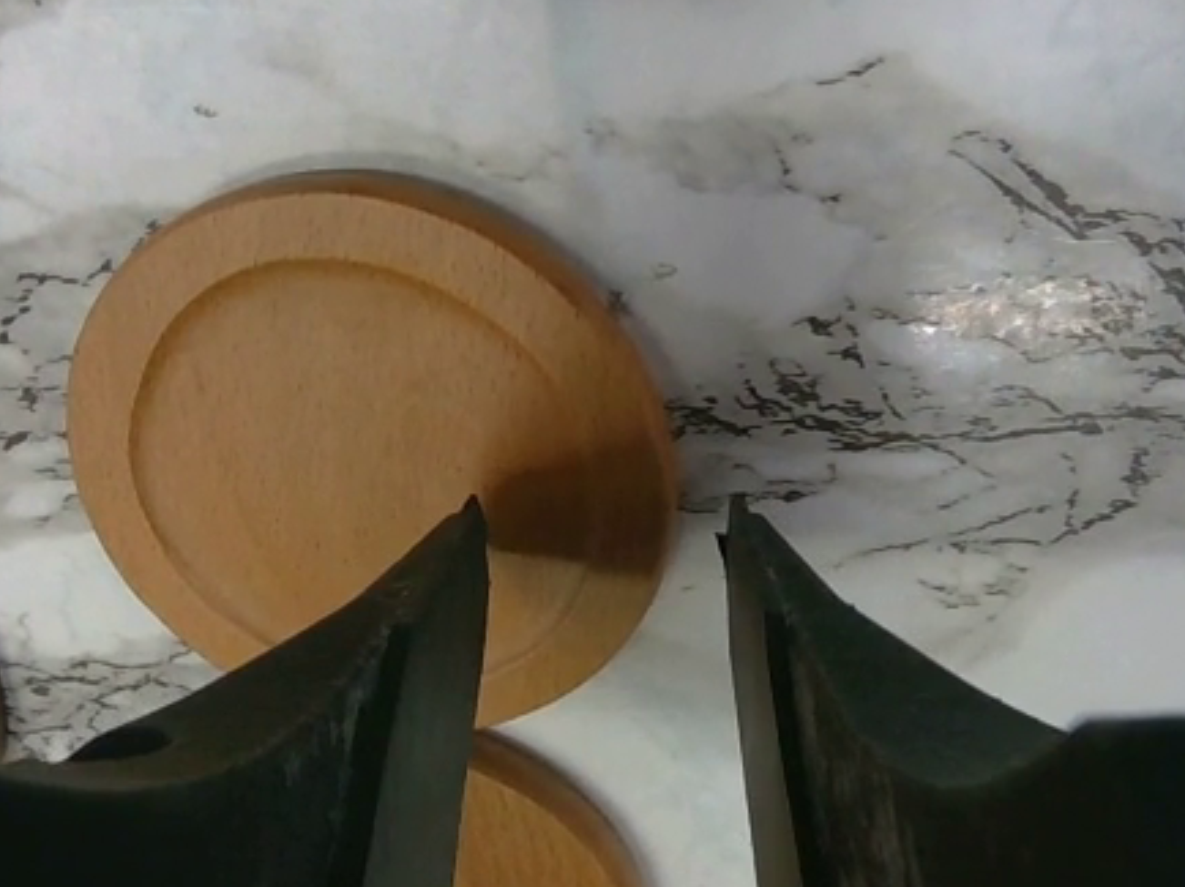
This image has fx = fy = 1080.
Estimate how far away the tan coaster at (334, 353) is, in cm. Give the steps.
True size: about 8.8 cm
Edge pixels: (75, 369), (672, 499)
Size in the image = sqrt((672 - 75)^2 + (499 - 369)^2) = 611 px
Distance from the camera = focal length * true size / size in the image = 1080 * 8.8 / 611 = 15.6 cm
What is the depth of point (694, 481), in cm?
15.5
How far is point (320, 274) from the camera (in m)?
0.14
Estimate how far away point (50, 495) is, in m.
0.17
